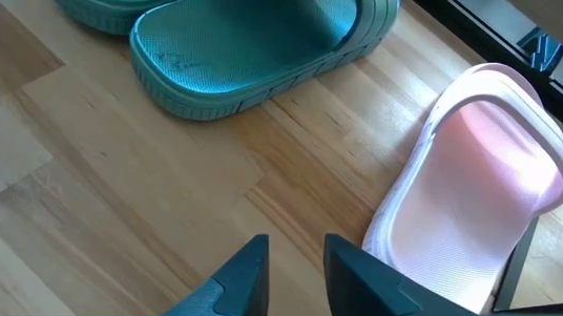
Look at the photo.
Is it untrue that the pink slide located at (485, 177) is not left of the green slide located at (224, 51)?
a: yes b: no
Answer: b
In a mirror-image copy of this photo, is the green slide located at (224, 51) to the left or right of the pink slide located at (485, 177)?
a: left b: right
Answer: b
